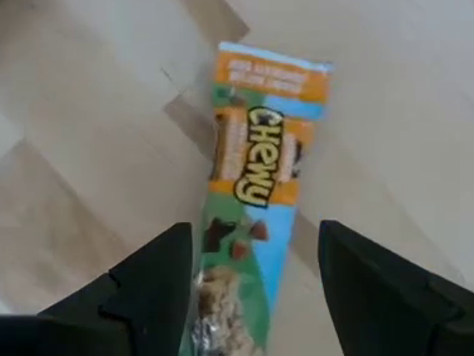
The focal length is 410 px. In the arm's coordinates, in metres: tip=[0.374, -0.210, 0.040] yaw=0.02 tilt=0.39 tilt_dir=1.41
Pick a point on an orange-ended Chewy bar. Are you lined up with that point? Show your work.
Orange-ended Chewy bar: pixel (248, 236)
Going straight down, the gripper lands at: (245, 230)
Gap right in the picture ≈ 0.001 m
Gap up in the picture ≈ -0.002 m
Picture right, in the arm's axes = (cos(yaw), sin(yaw)) = (cos(0.02), sin(0.02)) = (1.000, 0.020)
Picture up, in the arm's axes = (-sin(yaw), cos(yaw)) = (-0.020, 1.000)
Move = gap right × picture right + gap up × picture up = 0.001 × (1.000, 0.020) + (-0.002) × (-0.020, 1.000) = (0.001, -0.002) m
Goal = tip + move = (0.374, -0.210) + (0.001, -0.002) = (0.375, -0.212) m
Length of the move = √(0.001² + (-0.002)²) = 0.002 m
Lined up (within 0.02 m)? 0.002 < 0.02, so yes
